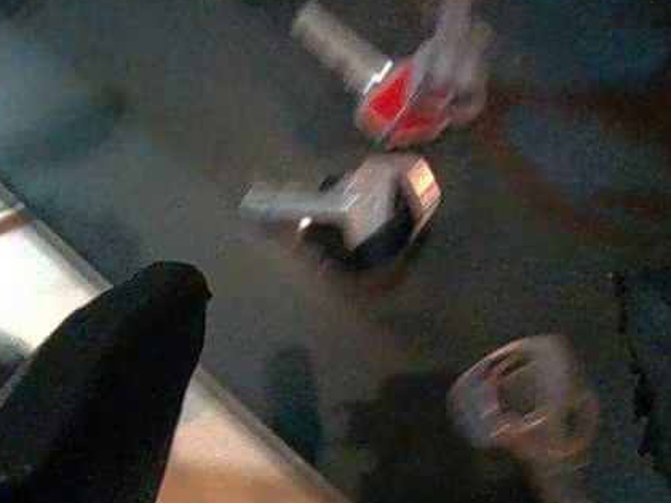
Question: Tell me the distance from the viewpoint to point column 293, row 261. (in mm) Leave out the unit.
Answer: 159

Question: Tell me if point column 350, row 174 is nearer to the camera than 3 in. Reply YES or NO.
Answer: NO.

